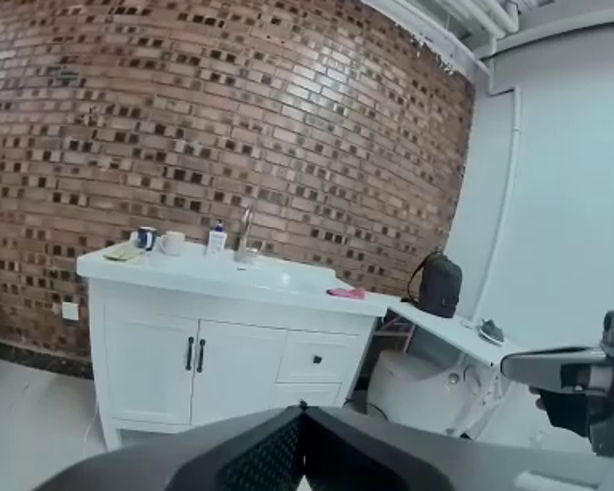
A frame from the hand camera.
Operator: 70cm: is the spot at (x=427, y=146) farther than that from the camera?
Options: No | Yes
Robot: Yes
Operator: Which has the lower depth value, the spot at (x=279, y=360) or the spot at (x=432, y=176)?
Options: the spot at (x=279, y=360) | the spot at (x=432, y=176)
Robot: the spot at (x=279, y=360)
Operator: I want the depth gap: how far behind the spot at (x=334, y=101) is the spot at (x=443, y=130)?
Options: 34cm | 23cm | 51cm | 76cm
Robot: 34cm
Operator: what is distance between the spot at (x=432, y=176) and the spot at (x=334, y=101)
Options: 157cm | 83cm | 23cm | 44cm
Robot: 83cm
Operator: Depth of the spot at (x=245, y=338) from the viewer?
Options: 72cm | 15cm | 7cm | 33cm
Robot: 72cm
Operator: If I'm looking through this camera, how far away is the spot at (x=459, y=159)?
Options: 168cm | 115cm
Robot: 168cm
